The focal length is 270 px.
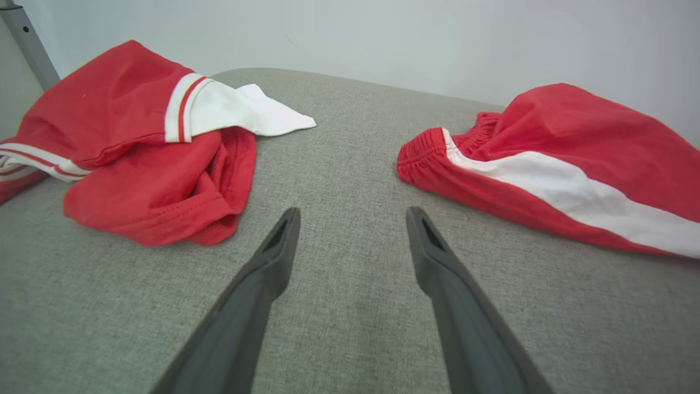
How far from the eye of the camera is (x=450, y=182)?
0.186 m

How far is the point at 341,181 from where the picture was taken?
0.207 metres

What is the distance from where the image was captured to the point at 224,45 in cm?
56.7

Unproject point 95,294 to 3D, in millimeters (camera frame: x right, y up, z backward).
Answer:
(-138, -57, -141)

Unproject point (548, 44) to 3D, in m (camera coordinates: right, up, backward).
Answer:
(0.376, 0.274, -0.469)

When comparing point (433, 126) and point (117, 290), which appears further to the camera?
point (433, 126)

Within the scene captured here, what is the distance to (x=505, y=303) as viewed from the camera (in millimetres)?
149

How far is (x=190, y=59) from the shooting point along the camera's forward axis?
595 mm

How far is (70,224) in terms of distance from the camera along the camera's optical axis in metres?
0.171

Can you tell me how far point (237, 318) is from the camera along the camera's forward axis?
0.063m

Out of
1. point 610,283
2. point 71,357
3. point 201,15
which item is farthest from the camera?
point 201,15

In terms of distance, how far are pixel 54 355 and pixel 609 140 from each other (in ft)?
1.218

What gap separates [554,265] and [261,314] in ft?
0.605

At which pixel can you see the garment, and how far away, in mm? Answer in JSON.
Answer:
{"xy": [564, 158], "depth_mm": 181}

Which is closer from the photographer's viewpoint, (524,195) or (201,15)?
(524,195)

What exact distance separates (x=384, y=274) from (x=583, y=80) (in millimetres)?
617

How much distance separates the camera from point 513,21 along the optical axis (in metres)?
0.459

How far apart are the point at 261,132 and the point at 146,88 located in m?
0.096
